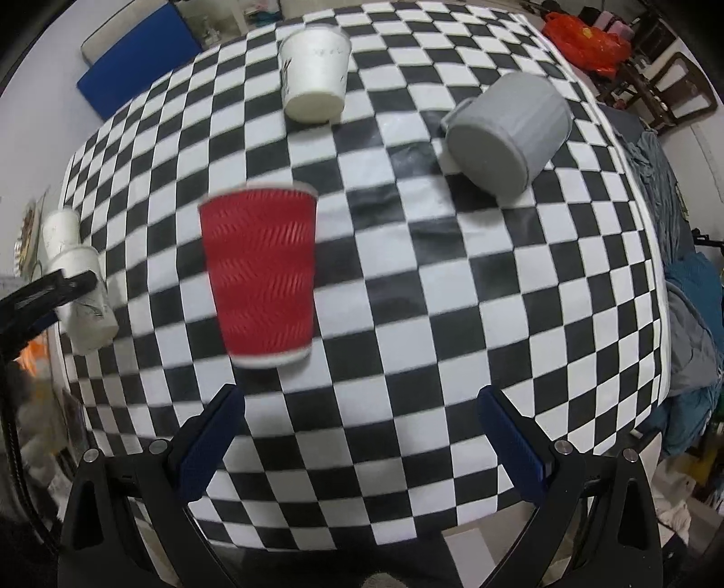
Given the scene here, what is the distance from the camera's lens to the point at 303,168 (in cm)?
23.4

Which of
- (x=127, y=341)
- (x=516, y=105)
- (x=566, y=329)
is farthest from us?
(x=127, y=341)

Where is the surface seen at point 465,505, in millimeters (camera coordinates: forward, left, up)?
(222, -110, -207)

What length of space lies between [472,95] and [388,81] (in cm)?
9.5

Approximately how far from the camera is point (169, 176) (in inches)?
9.52

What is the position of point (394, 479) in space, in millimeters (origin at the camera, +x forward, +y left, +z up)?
(226, -32, -162)

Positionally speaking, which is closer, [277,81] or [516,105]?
[516,105]

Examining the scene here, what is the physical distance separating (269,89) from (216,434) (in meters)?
0.339

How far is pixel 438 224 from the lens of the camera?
228 mm

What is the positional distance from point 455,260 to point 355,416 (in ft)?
0.522

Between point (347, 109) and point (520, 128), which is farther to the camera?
point (347, 109)

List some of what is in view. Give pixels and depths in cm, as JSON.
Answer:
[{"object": "red ribbed paper cup", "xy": [260, 276], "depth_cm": 16.2}, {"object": "grey mug", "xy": [507, 131], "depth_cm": 15.0}]

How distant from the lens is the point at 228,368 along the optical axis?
23.5 centimetres

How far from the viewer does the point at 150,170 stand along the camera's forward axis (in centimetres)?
24.4

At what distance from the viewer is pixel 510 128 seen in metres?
0.149

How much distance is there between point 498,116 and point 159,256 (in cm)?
34.1

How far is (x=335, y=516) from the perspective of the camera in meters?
0.228

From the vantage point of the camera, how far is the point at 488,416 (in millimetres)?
102
